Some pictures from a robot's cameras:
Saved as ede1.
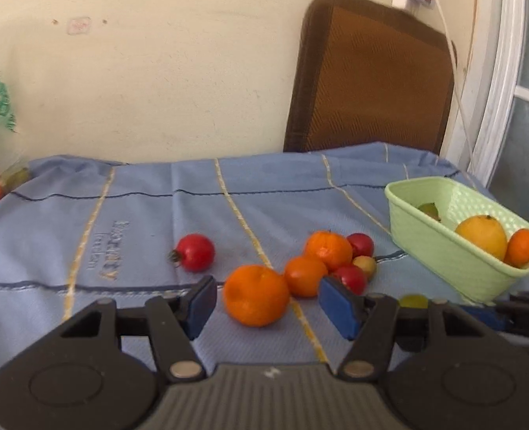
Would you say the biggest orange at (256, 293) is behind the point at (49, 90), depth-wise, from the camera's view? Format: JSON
{"estimate": false}
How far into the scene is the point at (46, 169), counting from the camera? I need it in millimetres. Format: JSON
{"estimate_mm": 334}
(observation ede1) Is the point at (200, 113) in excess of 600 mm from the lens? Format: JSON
{"estimate": false}
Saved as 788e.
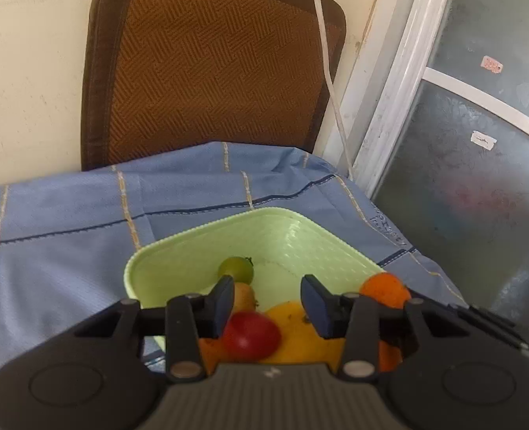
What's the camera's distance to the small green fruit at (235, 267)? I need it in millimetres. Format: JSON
{"estimate_mm": 226}
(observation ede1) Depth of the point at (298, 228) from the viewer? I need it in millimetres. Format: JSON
{"estimate_mm": 290}
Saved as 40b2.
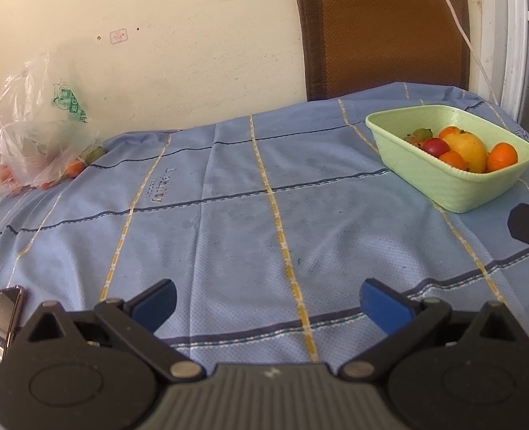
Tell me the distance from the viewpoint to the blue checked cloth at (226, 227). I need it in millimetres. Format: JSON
{"estimate_mm": 268}
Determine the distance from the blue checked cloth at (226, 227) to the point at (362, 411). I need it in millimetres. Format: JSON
{"estimate_mm": 231}
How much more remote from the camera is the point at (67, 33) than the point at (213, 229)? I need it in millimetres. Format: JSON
{"estimate_mm": 103}
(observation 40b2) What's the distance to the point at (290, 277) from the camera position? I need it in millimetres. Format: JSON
{"estimate_mm": 211}
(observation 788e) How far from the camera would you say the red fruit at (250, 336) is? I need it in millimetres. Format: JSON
{"estimate_mm": 145}
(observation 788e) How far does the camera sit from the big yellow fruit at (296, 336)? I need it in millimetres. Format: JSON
{"estimate_mm": 151}
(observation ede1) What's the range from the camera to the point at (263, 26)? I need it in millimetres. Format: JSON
{"estimate_mm": 357}
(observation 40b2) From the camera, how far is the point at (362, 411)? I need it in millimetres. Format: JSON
{"estimate_mm": 45}
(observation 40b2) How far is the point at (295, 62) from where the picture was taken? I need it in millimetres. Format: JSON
{"estimate_mm": 471}
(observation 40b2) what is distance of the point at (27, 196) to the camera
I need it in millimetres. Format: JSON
{"estimate_mm": 392}
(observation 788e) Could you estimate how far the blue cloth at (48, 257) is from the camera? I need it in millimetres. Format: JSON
{"estimate_mm": 208}
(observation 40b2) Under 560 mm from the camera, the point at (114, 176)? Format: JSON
{"estimate": true}
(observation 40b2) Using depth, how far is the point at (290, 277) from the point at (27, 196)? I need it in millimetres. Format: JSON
{"estimate_mm": 483}
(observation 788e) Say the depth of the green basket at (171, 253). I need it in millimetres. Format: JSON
{"estimate_mm": 198}
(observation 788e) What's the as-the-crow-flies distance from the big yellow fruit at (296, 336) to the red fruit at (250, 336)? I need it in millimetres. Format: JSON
{"estimate_mm": 26}
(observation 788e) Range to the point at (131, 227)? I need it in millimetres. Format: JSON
{"estimate_mm": 276}
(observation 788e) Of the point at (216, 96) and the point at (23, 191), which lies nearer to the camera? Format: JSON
{"estimate": "point at (23, 191)"}
